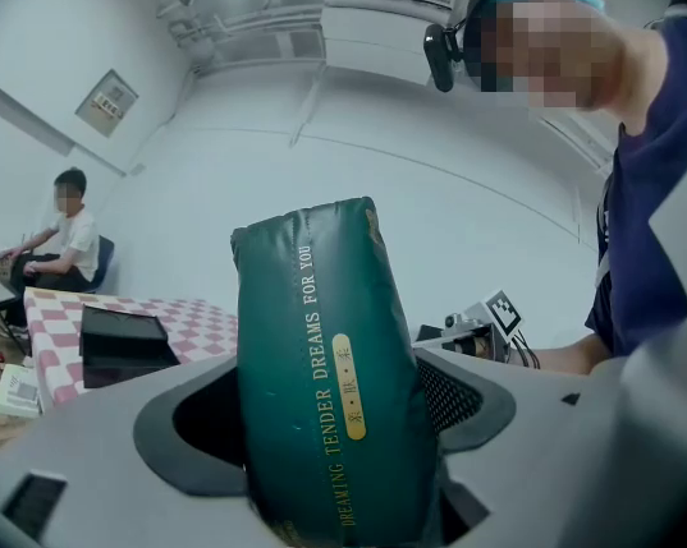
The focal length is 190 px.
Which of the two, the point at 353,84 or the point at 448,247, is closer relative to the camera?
the point at 448,247

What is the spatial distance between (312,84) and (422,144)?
3.516 ft

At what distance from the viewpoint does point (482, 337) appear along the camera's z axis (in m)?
0.218

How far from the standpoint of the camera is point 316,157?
119.5 centimetres

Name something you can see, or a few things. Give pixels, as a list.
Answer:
- packet (325, 386)

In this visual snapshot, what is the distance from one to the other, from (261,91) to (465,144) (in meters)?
1.919

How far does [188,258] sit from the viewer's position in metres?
1.145

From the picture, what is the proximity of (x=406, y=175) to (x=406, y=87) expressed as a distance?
3.435 ft

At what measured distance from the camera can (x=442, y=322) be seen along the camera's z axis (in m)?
1.073

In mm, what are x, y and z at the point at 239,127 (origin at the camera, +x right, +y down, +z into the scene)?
(-889, -1260, 1252)

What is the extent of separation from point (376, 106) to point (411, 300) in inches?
60.26

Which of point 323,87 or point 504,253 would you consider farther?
point 323,87

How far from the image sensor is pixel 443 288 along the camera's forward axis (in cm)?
109.6

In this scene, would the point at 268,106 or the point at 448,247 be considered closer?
the point at 448,247

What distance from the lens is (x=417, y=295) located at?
109.4cm

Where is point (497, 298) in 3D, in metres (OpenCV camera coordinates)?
(0.214, 0.038, 0.233)

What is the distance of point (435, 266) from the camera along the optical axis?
1.108m

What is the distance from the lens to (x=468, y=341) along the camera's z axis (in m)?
0.219
